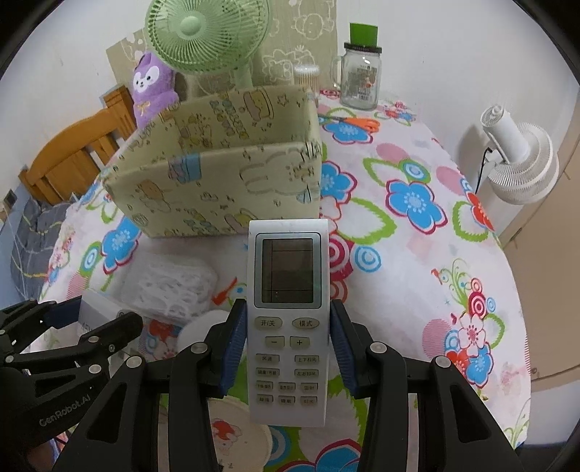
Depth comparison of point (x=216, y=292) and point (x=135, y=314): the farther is point (x=216, y=292).
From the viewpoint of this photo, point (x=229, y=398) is 0.125m away.
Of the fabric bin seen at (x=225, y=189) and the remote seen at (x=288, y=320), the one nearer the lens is the remote.
